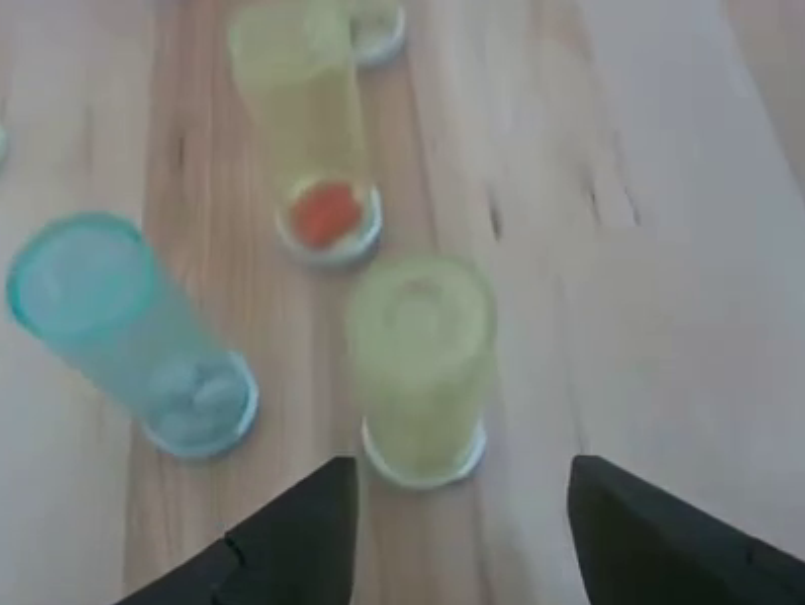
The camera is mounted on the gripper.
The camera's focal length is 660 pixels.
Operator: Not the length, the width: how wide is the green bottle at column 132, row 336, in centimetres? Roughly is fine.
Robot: 2 centimetres
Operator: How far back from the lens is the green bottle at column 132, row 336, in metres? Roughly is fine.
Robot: 0.10 metres
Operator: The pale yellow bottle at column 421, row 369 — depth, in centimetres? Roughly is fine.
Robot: 9 centimetres
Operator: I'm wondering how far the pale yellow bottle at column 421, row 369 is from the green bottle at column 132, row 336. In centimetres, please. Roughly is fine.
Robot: 5 centimetres
